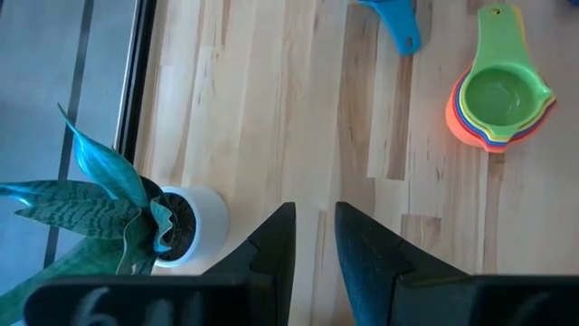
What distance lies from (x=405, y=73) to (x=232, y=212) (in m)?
0.29

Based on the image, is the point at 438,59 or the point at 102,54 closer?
the point at 438,59

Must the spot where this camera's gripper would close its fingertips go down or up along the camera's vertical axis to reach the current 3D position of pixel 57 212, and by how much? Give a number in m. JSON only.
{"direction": "down", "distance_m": 0.021}

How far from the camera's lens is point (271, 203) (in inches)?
15.63

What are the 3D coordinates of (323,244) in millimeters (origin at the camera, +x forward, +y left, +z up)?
(372, -41, -101)

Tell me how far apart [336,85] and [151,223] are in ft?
0.90

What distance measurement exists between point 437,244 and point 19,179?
232.9 centimetres

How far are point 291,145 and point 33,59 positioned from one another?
2.26 m

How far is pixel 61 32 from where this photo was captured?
1777 millimetres

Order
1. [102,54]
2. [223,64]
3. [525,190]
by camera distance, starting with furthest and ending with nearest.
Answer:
[102,54] > [223,64] > [525,190]

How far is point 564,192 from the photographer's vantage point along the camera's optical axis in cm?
30.6

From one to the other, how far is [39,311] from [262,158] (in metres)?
0.37

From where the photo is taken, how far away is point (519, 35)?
28.1 cm

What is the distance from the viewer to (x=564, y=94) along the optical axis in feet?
1.03

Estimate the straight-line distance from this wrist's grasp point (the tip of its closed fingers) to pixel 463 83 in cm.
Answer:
25.6

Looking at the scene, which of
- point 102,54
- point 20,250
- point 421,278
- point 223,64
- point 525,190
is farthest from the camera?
point 20,250

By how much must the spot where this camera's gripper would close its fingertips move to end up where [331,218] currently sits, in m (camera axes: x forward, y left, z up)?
(0.263, -0.041, -0.048)

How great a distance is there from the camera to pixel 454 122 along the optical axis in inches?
12.16

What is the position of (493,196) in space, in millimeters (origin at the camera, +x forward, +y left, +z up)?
(324, -226, -35)

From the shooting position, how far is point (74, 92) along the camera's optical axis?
1702 mm

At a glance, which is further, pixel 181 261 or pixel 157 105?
pixel 157 105

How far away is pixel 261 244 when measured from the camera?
0.07 meters

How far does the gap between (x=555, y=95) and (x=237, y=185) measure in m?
0.39

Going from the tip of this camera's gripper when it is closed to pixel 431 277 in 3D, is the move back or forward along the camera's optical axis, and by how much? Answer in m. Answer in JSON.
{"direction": "back", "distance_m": 0.052}

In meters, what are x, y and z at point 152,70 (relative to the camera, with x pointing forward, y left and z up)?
(0.477, 0.227, 0.156)

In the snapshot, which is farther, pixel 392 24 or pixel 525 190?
pixel 392 24

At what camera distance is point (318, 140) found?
15.24 inches
